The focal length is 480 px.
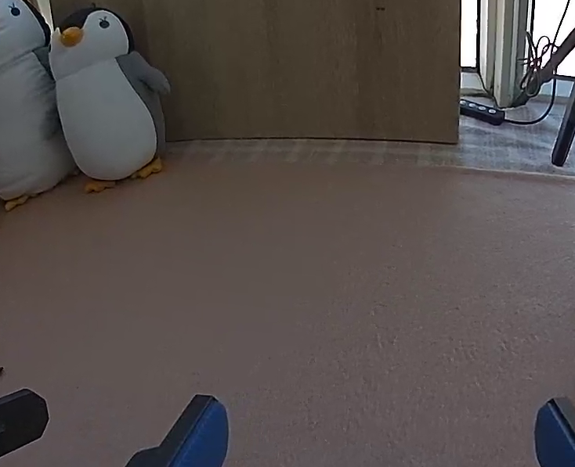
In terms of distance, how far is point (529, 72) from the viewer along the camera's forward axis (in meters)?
0.497

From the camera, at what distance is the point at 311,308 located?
1.206 ft

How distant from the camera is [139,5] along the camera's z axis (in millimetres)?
550

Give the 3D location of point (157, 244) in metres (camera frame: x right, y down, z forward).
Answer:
(-0.130, 0.009, 0.469)

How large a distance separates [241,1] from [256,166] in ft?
0.636

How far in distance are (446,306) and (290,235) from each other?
6.29 inches

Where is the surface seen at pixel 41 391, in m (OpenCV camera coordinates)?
(-0.214, 0.126, 0.358)

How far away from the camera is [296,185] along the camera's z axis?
19.64 inches

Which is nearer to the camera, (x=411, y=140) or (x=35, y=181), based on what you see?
(x=411, y=140)

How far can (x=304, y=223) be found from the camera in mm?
449

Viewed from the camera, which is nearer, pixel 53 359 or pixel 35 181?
pixel 53 359

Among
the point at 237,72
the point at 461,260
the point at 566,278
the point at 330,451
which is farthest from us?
the point at 237,72

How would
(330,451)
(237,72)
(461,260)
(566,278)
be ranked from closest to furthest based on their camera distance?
(330,451) → (566,278) → (461,260) → (237,72)

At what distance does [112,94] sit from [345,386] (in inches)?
16.19

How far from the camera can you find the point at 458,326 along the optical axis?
1.067 ft

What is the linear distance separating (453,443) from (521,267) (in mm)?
164

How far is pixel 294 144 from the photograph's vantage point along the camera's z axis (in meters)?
0.565

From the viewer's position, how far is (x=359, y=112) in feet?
1.736

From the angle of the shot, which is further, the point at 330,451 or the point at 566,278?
the point at 566,278

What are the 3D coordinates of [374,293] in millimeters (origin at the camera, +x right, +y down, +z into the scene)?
(67, 46, 365)

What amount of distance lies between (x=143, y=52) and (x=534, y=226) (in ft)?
1.664

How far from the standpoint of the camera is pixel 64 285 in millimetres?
453

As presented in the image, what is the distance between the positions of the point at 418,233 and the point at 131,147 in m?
0.346
